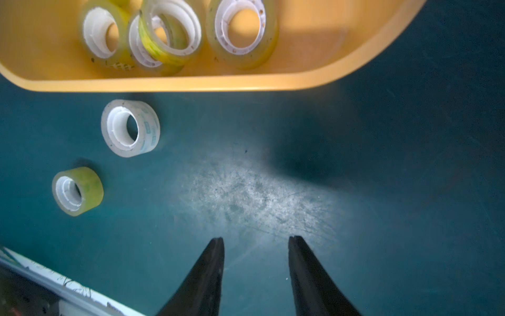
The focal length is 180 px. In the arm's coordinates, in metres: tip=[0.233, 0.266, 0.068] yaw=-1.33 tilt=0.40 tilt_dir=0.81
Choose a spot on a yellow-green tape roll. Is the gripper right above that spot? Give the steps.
Yellow-green tape roll: pixel (248, 57)
Spot straight below the gripper: (267, 207)
Gap right in the image ≈ -0.013 m
Gap up in the image ≈ 0.109 m
Image right, in the arm's axes = (cos(yaw), sin(yaw)) = (cos(-1.33), sin(-1.33)) = (0.238, -0.971)
Image up, in the arm's axes = (-sin(yaw), cos(yaw)) = (0.971, 0.238)
Move = gap right × image right + gap up × image up = -0.013 × (0.238, -0.971) + 0.109 × (0.971, 0.238) = (0.103, 0.039) m
Goal = tip + move = (0.233, 0.266) + (0.103, 0.039) = (0.336, 0.305) m
Length of the move = √(0.103² + 0.039²) = 0.110 m
Lined up (within 0.02 m)? 0.110 ≥ 0.02, so no
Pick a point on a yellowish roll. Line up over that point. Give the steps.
Yellowish roll: pixel (172, 55)
Spot straight below the gripper: (267, 207)
Gap right in the image ≈ -0.067 m
Gap up in the image ≈ 0.111 m
Image right, in the arm's axes = (cos(yaw), sin(yaw)) = (cos(-1.33), sin(-1.33)) = (0.238, -0.971)
Image up, in the arm's axes = (-sin(yaw), cos(yaw)) = (0.971, 0.238)
Move = gap right × image right + gap up × image up = -0.067 × (0.238, -0.971) + 0.111 × (0.971, 0.238) = (0.092, 0.091) m
Goal = tip + move = (0.233, 0.266) + (0.092, 0.091) = (0.325, 0.357) m
Length of the move = √(0.092² + 0.091²) = 0.129 m
Lined up to begin with (within 0.02 m)? 0.129 ≥ 0.02, so no
